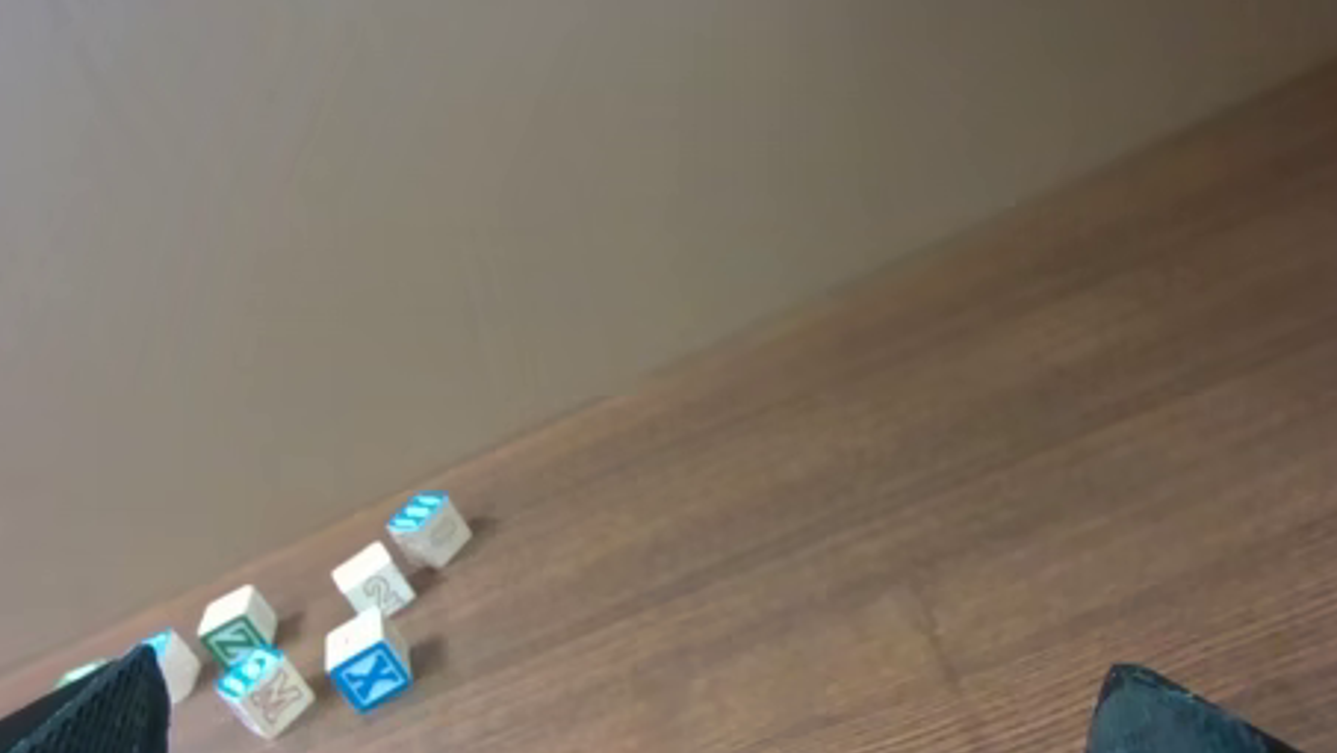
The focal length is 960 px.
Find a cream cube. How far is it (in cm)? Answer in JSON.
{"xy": [267, 695], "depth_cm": 46.6}
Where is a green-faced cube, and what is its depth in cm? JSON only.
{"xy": [240, 621], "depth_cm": 53.9}
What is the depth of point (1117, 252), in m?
0.514
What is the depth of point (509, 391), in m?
0.645
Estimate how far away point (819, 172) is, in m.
0.608
